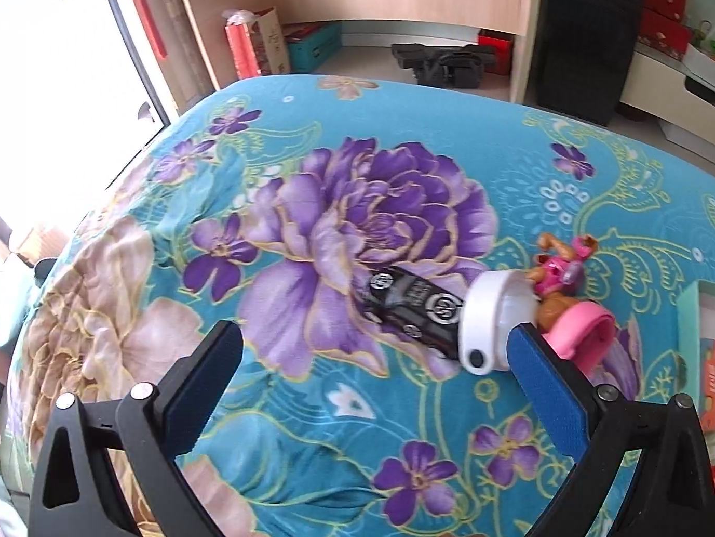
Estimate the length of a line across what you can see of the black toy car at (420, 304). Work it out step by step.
True size ≈ 3.4 cm
Opposite edges: (405, 335), (432, 282)
Size in pixels = sqrt((432 - 405)^2 + (335 - 282)^2) = 59 px
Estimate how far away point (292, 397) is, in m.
0.16
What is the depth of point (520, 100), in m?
0.83
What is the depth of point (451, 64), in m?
0.89
